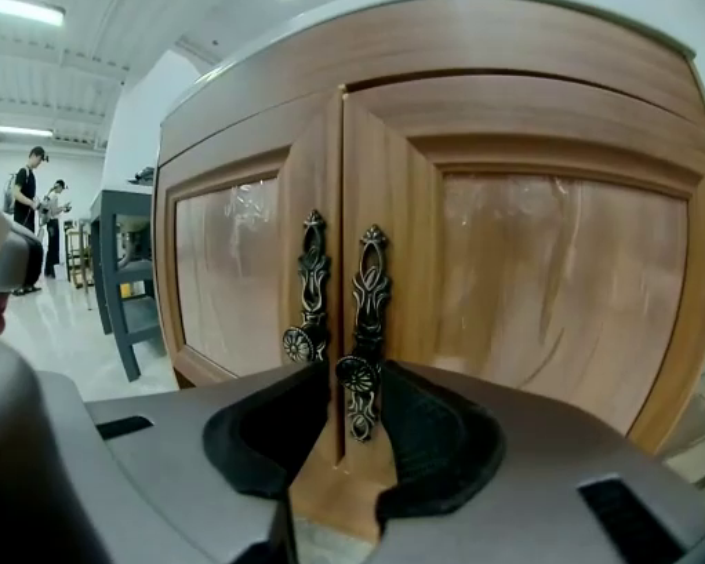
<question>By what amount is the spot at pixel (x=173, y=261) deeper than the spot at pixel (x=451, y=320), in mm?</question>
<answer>103 millimetres</answer>
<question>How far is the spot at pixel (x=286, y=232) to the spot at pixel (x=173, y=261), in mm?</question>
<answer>193 millimetres</answer>
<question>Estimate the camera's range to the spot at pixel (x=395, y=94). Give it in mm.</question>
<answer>82 millimetres</answer>
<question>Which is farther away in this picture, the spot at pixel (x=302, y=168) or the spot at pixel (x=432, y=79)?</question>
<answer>the spot at pixel (x=302, y=168)</answer>
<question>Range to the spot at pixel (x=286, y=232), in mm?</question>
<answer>123 millimetres</answer>
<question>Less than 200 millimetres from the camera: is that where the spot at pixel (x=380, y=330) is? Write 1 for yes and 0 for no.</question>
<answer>1</answer>
